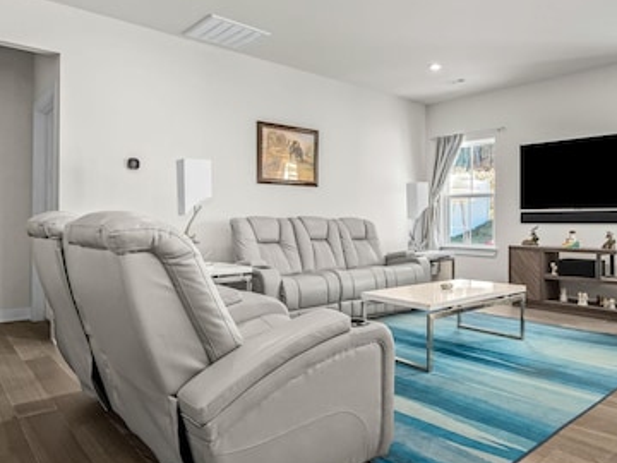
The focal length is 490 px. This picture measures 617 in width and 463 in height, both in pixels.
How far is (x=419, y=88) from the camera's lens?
6163 millimetres

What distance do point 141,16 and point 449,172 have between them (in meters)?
4.32

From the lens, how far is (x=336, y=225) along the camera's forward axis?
5.46m

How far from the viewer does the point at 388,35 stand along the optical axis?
4.42 m

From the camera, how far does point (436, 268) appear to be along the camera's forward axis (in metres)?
5.74

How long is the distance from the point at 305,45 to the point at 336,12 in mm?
834

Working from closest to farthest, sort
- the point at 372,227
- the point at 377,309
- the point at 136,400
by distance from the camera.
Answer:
the point at 136,400 < the point at 377,309 < the point at 372,227

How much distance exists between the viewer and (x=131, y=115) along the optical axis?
4.49 metres

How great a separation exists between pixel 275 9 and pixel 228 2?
0.36 meters

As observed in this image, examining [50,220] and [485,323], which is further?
[485,323]

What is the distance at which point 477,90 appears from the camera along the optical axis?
6.12 m

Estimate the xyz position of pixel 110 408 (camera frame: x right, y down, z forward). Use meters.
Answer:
(-0.95, 0.87, 2.55)

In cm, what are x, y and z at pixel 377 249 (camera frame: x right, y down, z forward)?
(84, 21, 564)

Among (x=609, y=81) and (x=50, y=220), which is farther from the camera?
(x=609, y=81)

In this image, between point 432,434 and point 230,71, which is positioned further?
point 230,71

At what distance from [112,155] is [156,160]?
38 centimetres

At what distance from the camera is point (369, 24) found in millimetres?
4196

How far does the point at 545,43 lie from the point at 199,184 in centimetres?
349

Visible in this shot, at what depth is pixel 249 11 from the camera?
159 inches

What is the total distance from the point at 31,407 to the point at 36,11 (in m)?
2.97

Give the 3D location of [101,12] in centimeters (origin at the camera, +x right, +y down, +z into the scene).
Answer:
(-168, -182, 425)

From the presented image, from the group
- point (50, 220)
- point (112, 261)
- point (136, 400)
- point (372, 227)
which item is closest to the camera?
point (112, 261)

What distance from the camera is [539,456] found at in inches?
76.1
